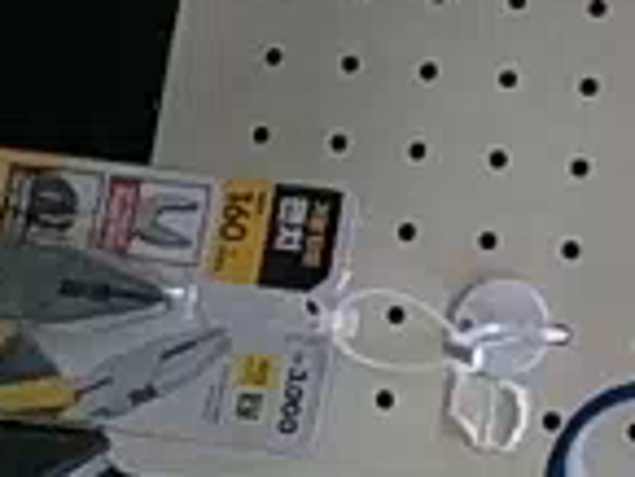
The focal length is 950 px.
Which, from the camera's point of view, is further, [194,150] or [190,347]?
[194,150]

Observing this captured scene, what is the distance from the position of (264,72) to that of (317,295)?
12.0 cm

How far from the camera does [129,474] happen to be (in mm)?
366

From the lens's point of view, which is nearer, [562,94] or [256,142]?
[562,94]

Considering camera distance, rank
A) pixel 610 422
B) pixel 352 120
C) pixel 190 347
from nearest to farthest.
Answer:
pixel 190 347 < pixel 610 422 < pixel 352 120

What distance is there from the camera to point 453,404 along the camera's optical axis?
1.084 feet

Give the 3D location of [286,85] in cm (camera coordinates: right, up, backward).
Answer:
(-1.0, 5.6, -35.5)

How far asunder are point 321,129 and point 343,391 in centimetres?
9.3

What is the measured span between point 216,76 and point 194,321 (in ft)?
0.39

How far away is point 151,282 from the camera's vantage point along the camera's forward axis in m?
0.28

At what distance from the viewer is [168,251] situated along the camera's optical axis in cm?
28.0

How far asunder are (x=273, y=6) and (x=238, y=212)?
0.373 ft

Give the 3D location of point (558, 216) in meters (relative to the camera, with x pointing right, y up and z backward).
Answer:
(0.083, 0.007, -0.323)

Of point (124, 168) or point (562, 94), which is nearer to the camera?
point (124, 168)

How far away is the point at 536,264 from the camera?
1.065 ft

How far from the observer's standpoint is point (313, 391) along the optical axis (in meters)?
0.27

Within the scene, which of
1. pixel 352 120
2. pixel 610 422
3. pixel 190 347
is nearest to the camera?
pixel 190 347

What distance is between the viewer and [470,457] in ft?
1.08

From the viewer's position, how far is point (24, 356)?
28.5 cm

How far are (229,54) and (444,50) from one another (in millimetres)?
80

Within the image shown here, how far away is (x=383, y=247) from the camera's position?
0.34 meters

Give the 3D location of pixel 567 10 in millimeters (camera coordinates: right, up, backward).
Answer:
(88, 81, -325)

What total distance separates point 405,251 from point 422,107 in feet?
0.17
